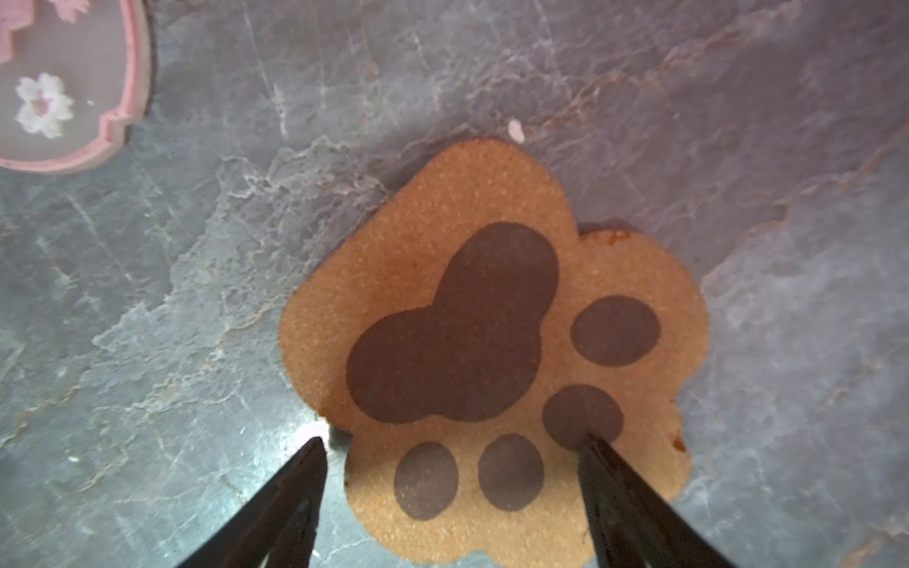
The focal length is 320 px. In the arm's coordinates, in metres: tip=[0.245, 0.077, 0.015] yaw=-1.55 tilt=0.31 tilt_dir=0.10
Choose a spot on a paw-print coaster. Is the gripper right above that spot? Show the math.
Paw-print coaster: at (482, 334)
Where the gripper would land: (445, 452)
Error right in the image: about 0.011 m
Error up in the image: about 0.035 m
Image right, in the arm's axes = (cos(yaw), sin(yaw)) = (cos(-1.55), sin(-1.55)) = (0.021, -1.000)
Image up, in the arm's axes = (-sin(yaw), cos(yaw)) = (1.000, 0.021)
Move = error right * image right + error up * image up = 0.011 * (0.021, -1.000) + 0.035 * (1.000, 0.021) = (0.035, -0.010) m
New position = tip + move = (0.245, 0.077) + (0.035, -0.010) = (0.280, 0.067) m
Distance to move = sqrt(0.035^2 + (-0.010)^2) = 0.036 m
Lined up (within 0.02 m)? 0.036 >= 0.02, so no
